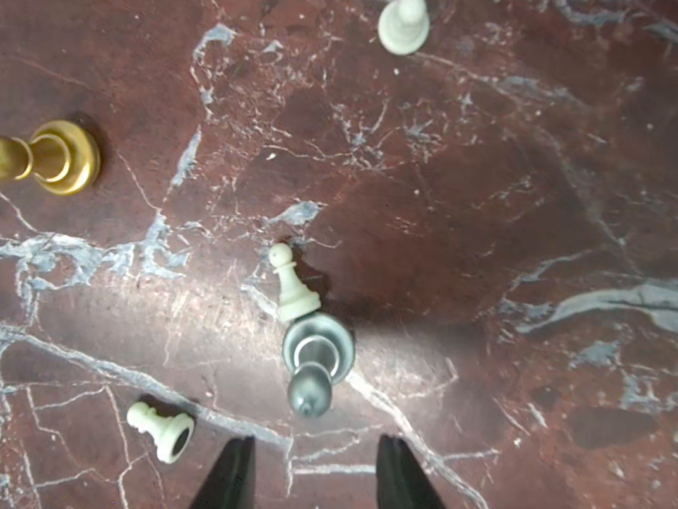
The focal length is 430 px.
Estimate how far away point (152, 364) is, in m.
0.166
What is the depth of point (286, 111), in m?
0.148
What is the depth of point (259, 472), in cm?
16.6
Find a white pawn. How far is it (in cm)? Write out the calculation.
Location: (406, 16)
Edge pixels: (378, 23), (428, 23)
Apparent size = 428 - 378 = 50 px
Physical size ~ 1.6 cm
Depth = focal length * physical size / apparent size = 430 * 1.6 / 50 = 13.8 cm
